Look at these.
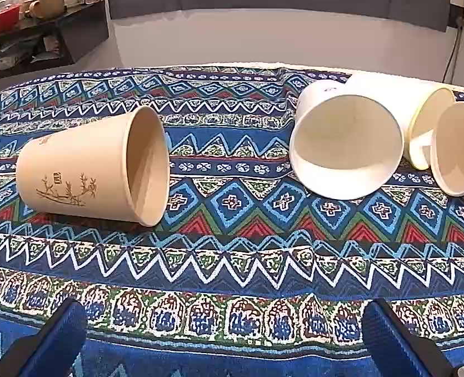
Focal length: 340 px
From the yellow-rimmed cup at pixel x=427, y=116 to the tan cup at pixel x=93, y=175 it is 23.8 cm.
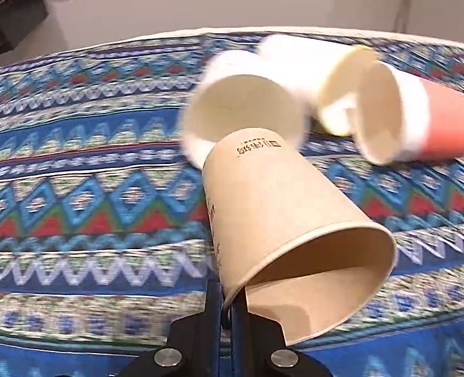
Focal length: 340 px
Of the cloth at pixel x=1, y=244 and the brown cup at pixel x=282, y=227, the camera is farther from the cloth.
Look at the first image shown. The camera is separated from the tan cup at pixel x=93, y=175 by 16.9 cm.
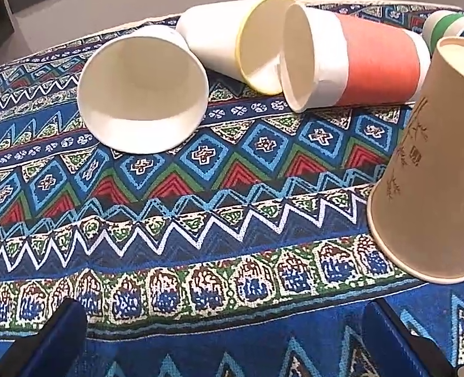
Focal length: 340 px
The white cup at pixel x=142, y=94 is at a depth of 20.6 cm.
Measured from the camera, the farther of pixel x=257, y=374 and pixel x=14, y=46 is pixel x=14, y=46.
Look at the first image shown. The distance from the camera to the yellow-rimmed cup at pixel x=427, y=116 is 23.1 cm.
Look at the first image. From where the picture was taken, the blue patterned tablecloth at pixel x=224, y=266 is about 18.1 cm away.
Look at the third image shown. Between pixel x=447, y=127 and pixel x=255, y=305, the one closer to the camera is pixel x=447, y=127.
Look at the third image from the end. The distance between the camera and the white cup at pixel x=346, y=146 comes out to 22.9 cm.
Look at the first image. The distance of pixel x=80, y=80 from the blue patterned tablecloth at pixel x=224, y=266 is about 36.4 cm.
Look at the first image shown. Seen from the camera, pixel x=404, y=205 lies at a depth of 22.3 cm.
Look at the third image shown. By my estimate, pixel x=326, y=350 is 11.6 cm from the camera.
